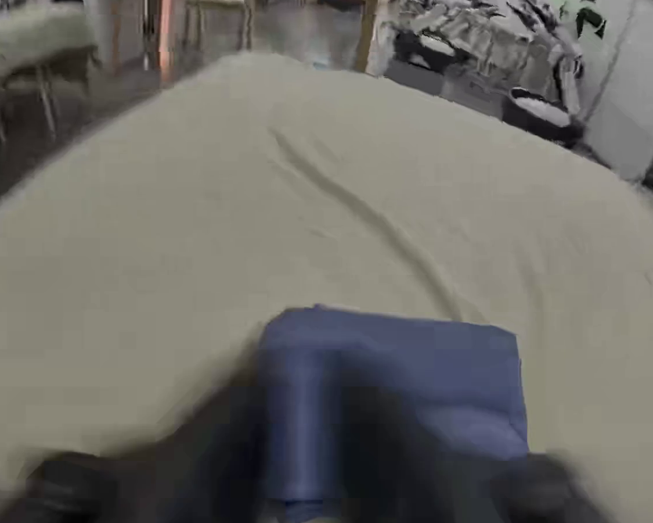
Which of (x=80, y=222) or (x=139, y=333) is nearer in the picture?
(x=139, y=333)

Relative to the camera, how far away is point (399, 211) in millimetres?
468

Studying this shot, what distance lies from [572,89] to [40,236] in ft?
10.088

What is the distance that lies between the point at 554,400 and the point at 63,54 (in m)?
1.798

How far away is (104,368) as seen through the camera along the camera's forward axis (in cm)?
23.7

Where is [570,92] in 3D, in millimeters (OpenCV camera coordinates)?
(1977, -1221, 1917)

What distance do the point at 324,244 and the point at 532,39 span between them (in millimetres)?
3923

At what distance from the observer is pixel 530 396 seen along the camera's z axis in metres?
0.294

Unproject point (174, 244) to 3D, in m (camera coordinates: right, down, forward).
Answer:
(-0.169, -0.014, 0.342)

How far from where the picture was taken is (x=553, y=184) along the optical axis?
68.8cm

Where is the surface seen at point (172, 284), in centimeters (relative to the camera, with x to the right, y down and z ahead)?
(-15.4, 2.7, 31.0)

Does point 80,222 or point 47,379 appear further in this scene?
point 80,222

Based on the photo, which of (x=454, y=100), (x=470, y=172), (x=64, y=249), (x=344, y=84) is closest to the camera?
(x=64, y=249)

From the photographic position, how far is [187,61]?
6.654ft

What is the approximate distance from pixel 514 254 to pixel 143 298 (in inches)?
19.35

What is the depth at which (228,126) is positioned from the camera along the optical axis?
1.782 feet

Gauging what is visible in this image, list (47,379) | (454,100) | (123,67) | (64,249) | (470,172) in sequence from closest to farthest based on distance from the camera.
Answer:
1. (47,379)
2. (64,249)
3. (470,172)
4. (123,67)
5. (454,100)

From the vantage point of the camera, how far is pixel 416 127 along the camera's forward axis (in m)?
0.711

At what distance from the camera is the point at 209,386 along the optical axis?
25.6 cm

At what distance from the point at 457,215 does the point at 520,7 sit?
2630 millimetres

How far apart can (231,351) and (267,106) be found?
54.0 cm

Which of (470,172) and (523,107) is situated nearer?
(470,172)

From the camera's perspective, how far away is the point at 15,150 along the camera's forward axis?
986 millimetres
